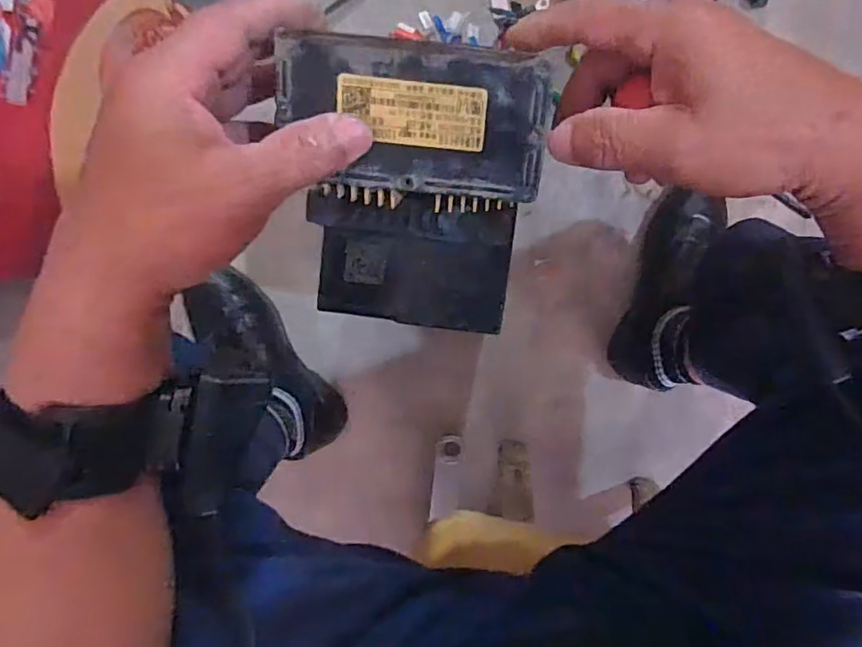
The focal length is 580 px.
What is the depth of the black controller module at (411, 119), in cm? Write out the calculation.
Edge pixels: (274, 98), (550, 128)
Physical size: about 12.5 cm
Apparent size = sqrt((550 - 274)^2 + (128 - 98)^2) = 278 px
Depth = focal length * physical size / apparent size = 580 * 12.5 / 278 = 26.1 cm
